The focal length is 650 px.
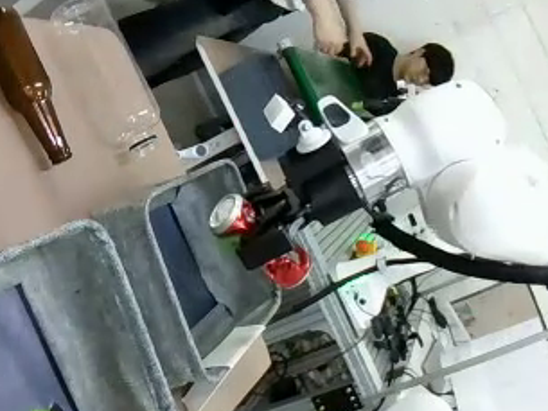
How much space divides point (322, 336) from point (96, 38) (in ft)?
4.339

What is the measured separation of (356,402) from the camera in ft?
6.794

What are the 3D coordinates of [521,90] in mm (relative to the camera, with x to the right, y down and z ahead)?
(1422, -686, 3528)

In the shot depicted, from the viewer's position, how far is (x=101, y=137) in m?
0.900

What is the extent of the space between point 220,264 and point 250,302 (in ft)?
0.238

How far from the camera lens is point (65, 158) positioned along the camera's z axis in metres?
0.761

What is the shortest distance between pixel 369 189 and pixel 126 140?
1.454 feet

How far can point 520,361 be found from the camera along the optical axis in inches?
80.64

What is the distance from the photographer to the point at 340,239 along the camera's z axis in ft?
7.358

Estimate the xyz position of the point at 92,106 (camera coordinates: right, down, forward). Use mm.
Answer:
(-261, -149, 915)

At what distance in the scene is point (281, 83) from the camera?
1992 mm

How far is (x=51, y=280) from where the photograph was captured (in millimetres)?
632

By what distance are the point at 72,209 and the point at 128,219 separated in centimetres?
11.4

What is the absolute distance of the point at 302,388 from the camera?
2.149 meters

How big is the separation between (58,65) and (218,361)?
0.471 metres

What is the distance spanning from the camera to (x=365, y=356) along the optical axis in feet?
6.592

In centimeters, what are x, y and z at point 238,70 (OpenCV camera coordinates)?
(-10.0, -39.6, 186.8)

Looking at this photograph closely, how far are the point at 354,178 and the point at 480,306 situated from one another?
2575mm
